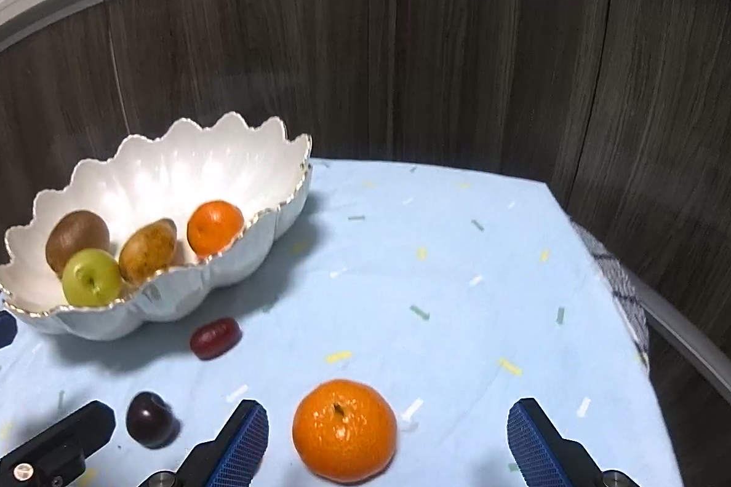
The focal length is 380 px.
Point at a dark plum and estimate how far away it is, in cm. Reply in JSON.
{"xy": [153, 419], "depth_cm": 15.8}
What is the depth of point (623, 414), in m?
0.174
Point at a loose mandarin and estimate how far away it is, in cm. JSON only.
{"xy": [344, 428], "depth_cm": 14.6}
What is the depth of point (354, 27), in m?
0.485
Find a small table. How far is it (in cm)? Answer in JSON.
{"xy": [443, 259], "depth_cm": 27.7}
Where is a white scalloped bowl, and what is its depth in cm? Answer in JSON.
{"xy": [160, 173], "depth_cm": 33.3}
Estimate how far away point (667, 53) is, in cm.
20.5
